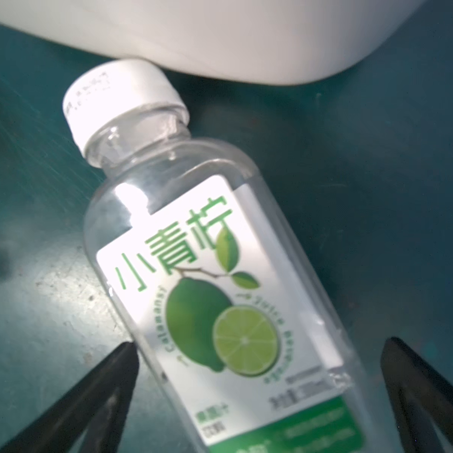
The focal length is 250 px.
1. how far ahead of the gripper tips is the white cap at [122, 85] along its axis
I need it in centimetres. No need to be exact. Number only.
3
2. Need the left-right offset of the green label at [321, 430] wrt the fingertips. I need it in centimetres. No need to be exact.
right 2
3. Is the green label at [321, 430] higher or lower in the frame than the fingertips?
lower
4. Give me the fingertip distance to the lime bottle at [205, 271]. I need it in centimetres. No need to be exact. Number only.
4
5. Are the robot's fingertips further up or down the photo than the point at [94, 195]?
down
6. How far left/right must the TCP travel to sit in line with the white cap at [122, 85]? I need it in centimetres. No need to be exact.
left 4
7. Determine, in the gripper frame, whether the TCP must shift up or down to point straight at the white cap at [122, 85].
up
